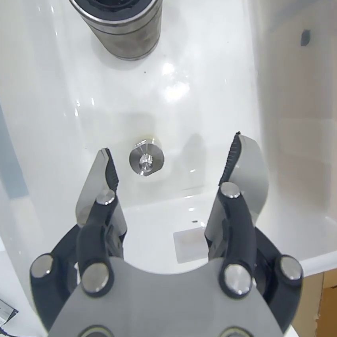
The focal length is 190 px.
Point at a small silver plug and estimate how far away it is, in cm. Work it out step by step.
Pixel: (145, 160)
Opposite edges: (131, 166), (161, 149)
Span in the image = sqrt((161 - 131)^2 + (166 - 149)^2) = 34 px
Real span ≈ 2.5 cm
Distance = focal length * real span / span in the image = 190 * 2.5 / 34 = 14.0 cm
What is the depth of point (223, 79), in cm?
17.2
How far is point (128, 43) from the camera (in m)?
0.122
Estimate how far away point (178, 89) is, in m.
0.171
